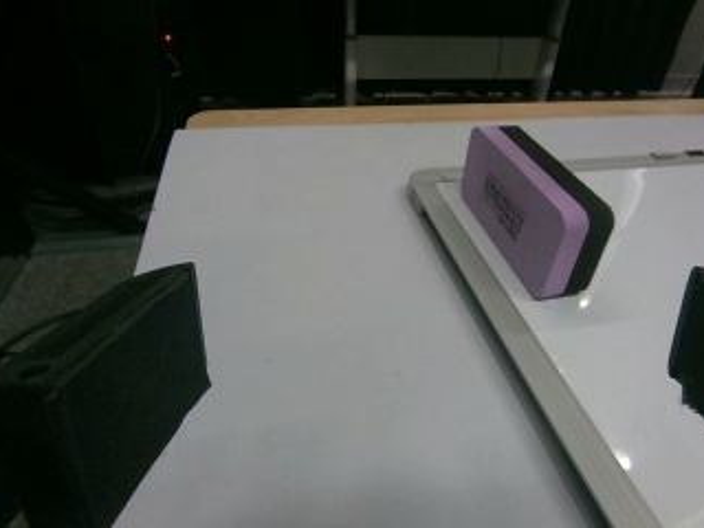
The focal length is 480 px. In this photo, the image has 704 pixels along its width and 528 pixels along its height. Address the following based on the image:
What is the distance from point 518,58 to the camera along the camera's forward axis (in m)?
1.734

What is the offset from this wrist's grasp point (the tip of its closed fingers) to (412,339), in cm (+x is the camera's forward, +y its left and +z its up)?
(11.6, -1.0, -2.9)

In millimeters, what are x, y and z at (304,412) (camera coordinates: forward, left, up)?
(197, 19, -61)

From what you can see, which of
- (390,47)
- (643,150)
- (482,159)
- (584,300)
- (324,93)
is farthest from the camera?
(324,93)

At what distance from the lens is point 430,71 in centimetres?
173.7

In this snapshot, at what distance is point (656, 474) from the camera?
0.165 metres

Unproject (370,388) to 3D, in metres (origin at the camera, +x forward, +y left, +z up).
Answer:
(0.206, -0.008, -0.054)

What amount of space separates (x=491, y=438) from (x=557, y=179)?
129 mm

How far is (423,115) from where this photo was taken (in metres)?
0.499

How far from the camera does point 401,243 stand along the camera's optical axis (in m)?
0.289

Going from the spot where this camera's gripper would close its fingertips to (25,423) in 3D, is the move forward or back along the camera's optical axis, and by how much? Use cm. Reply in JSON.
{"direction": "back", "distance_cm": 5.5}

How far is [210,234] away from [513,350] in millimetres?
188

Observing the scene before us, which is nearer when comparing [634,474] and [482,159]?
[634,474]

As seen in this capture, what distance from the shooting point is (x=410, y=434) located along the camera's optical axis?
0.188 metres

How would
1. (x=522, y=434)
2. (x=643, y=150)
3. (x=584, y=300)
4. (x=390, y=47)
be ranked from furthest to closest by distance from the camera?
(x=390, y=47), (x=643, y=150), (x=584, y=300), (x=522, y=434)

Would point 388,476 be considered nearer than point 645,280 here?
Yes

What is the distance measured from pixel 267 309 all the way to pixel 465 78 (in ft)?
5.732

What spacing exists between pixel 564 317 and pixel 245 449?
15.7 cm

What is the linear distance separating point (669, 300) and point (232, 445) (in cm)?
22.4

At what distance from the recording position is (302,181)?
34.5 cm

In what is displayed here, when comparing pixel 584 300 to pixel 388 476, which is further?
pixel 584 300

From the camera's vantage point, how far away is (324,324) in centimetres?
23.6

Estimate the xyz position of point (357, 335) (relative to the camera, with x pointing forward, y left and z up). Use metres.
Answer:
(0.230, -0.003, -0.034)

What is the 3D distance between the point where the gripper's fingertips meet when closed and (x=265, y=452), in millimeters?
108

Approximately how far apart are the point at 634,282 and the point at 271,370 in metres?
0.196

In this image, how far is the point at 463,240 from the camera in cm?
27.2

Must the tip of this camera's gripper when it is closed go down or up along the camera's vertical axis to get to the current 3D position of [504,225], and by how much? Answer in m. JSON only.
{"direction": "up", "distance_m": 0.029}
